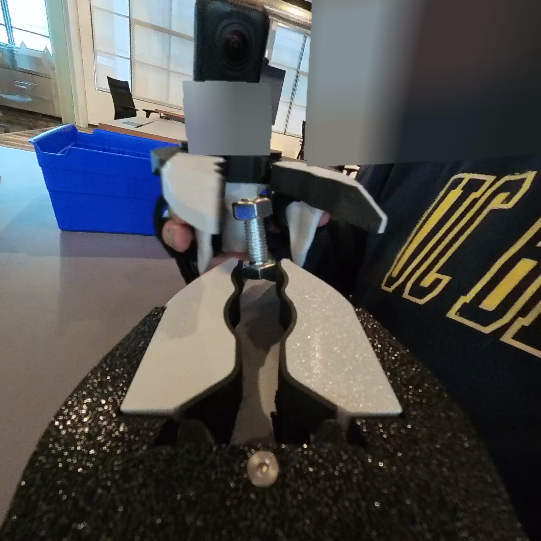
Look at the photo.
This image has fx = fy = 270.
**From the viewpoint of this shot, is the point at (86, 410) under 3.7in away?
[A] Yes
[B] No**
A

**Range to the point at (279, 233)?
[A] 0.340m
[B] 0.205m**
B

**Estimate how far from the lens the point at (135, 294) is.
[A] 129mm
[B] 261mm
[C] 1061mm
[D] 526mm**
B

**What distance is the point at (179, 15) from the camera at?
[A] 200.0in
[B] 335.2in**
A

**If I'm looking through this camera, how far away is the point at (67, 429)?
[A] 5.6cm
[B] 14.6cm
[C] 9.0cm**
A

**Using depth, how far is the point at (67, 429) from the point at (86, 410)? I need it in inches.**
0.2in

